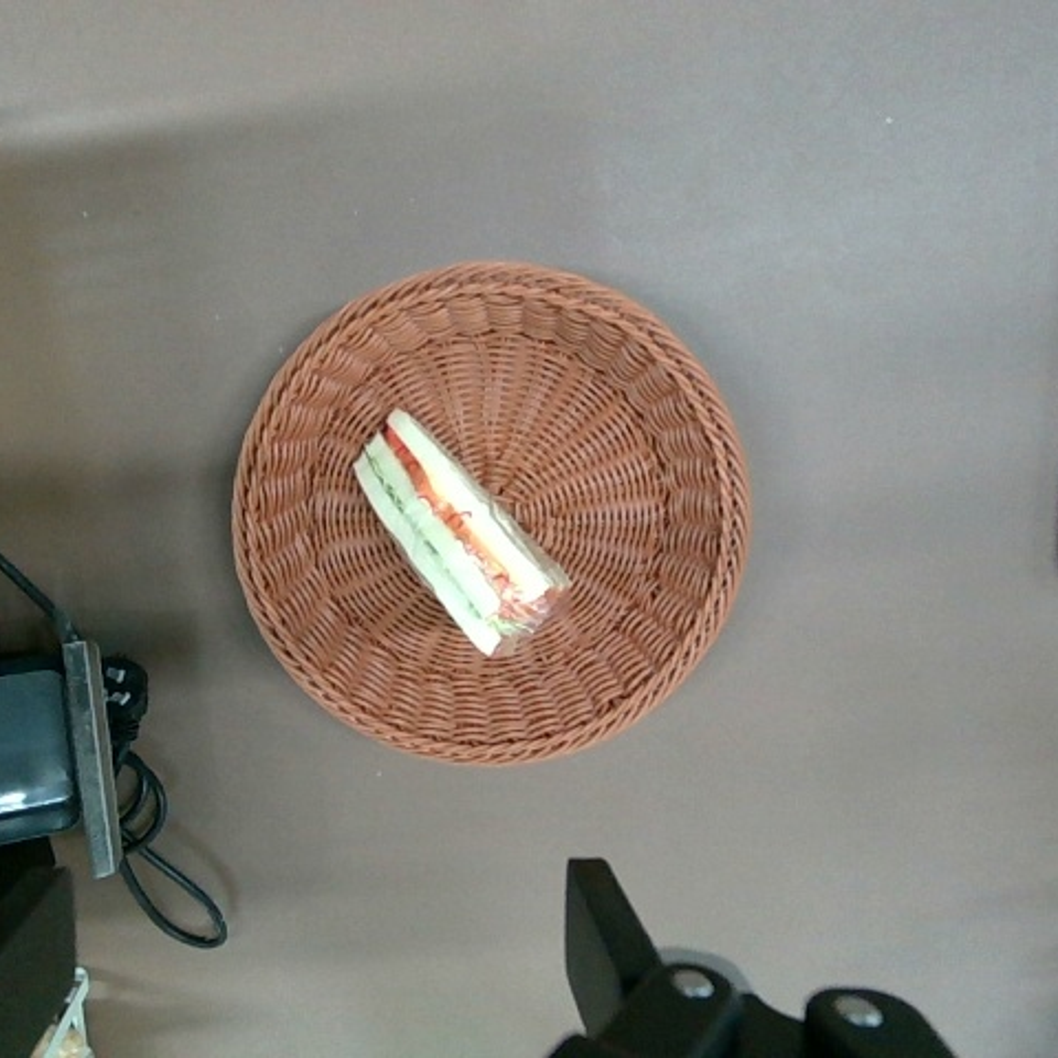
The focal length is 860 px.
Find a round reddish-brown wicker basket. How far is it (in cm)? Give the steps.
Position in the image: (649, 627)
Edge pixels: (232, 513), (750, 513)
Span in pixels = 750 - 232 = 518 px
True span ~ 29.3 cm
Depth = focal length * true span / span in pixels = 860 * 29.3 / 518 = 48.6 cm
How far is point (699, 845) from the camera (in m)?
0.60
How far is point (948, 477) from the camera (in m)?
0.53
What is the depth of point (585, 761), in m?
0.58
